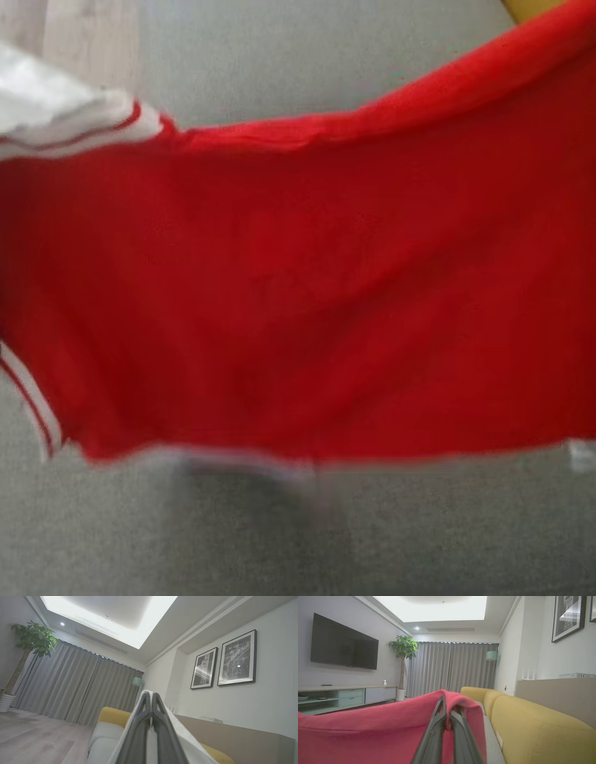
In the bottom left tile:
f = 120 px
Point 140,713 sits 8 cm from the camera.
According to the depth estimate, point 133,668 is 410 cm from the camera.
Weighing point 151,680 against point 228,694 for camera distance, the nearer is point 228,694.
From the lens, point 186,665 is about 238 cm away.
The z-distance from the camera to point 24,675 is 298 cm.
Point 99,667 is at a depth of 371 cm.
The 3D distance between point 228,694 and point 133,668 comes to 317 cm.
